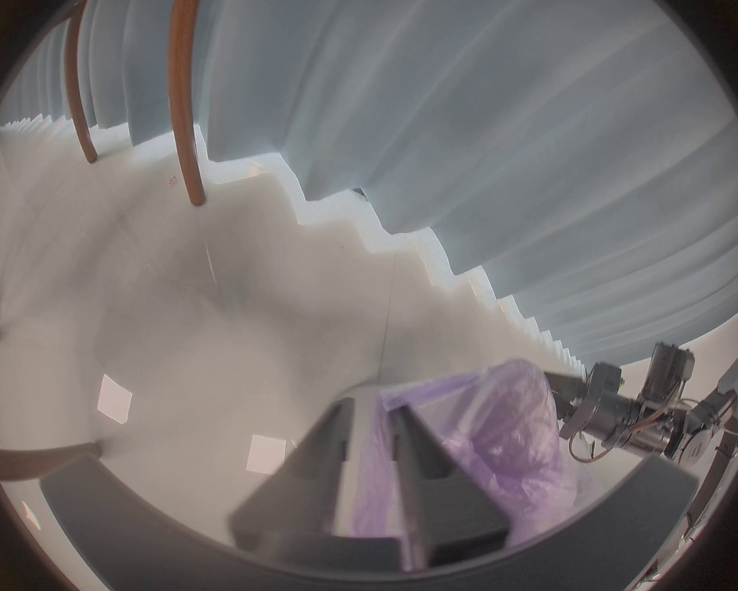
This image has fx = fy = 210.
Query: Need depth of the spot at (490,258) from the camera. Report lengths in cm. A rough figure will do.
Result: I'd say 41 cm.
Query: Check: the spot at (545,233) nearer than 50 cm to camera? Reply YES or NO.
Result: YES
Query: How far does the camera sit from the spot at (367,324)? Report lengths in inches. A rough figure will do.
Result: 14 in from the camera.
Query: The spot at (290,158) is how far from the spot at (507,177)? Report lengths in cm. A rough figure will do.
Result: It comes to 42 cm.
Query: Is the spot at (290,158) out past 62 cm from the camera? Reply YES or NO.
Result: NO
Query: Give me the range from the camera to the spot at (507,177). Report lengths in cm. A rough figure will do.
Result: Roughly 32 cm from the viewpoint.
